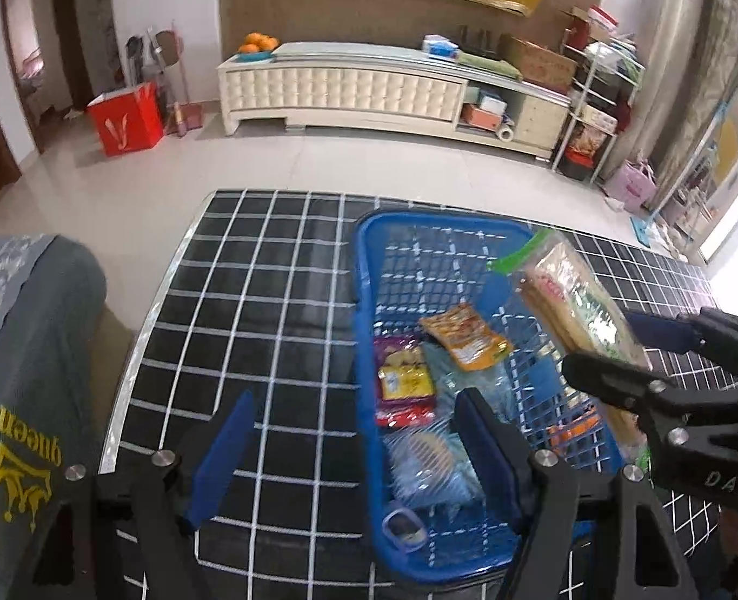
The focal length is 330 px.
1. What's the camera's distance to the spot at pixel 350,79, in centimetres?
Somewhere near 123.4 centimetres.
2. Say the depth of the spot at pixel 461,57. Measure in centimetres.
Maybe 116.4 centimetres.
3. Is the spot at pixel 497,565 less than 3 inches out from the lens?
Nope
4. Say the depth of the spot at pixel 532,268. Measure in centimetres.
The spot at pixel 532,268 sits about 12.8 centimetres away.
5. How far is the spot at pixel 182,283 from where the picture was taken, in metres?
Roughly 0.353 metres from the viewpoint.
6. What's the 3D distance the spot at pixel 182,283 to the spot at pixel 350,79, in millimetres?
About 1311 millimetres apart.
